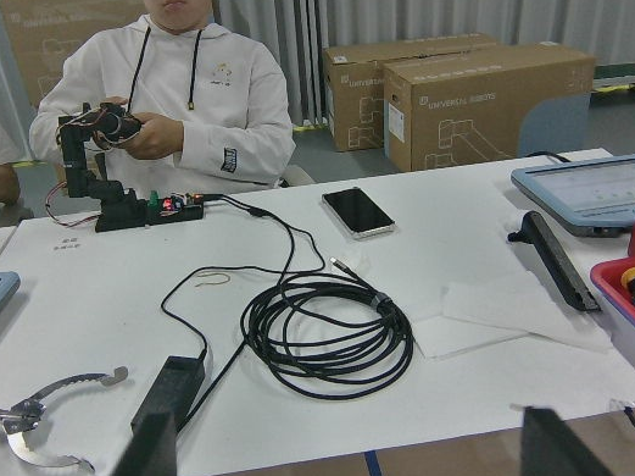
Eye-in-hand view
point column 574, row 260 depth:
84.7 cm
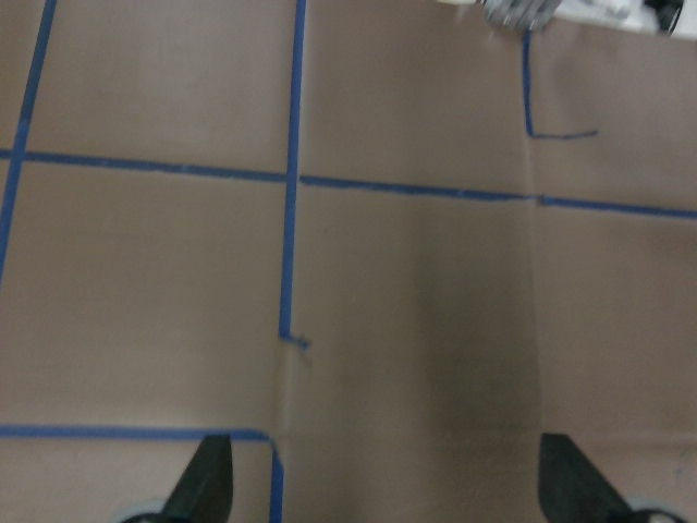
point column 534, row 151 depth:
52.5 cm
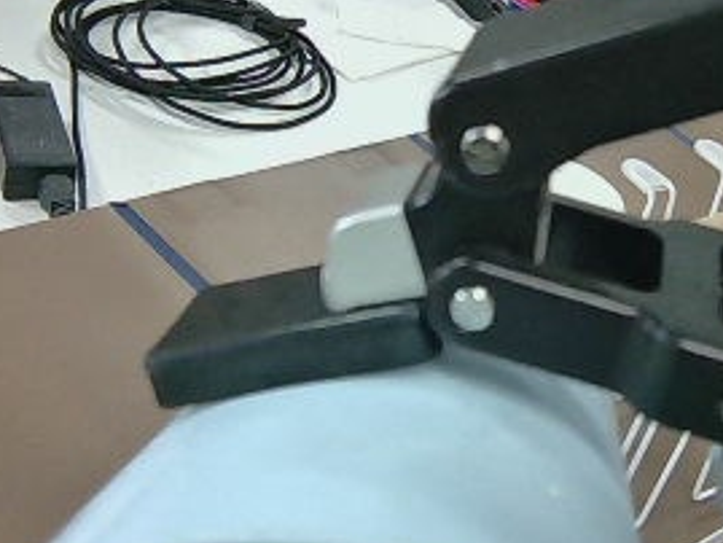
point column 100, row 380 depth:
64.2 cm
